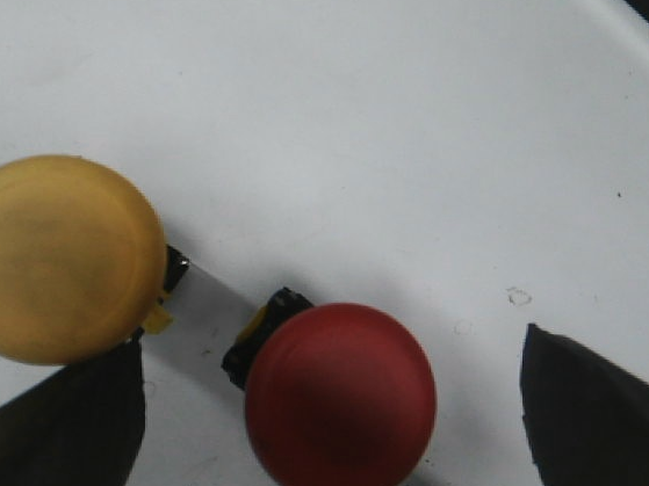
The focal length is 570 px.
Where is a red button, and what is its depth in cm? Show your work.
Location: (343, 397)
Opposite edges: (246, 404), (434, 404)
Apparent span = 434 − 246 = 188 px
Actual span ≈ 3.8 cm
Depth = focal length × actual span / apparent span = 570 × 3.8 / 188 = 11.5 cm
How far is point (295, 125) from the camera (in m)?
0.192
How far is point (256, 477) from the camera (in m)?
0.180
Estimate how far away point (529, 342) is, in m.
0.109
